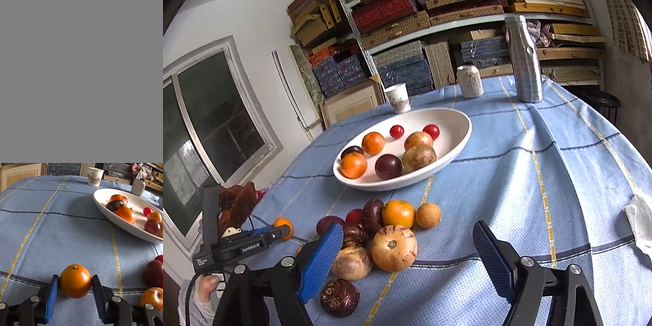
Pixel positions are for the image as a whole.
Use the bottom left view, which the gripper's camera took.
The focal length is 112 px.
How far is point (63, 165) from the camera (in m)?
1.007
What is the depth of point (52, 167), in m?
1.012
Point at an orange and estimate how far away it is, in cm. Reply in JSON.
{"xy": [76, 283], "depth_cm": 10.4}
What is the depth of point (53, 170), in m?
1.046
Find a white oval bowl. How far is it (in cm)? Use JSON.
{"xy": [122, 218], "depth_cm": 18.1}
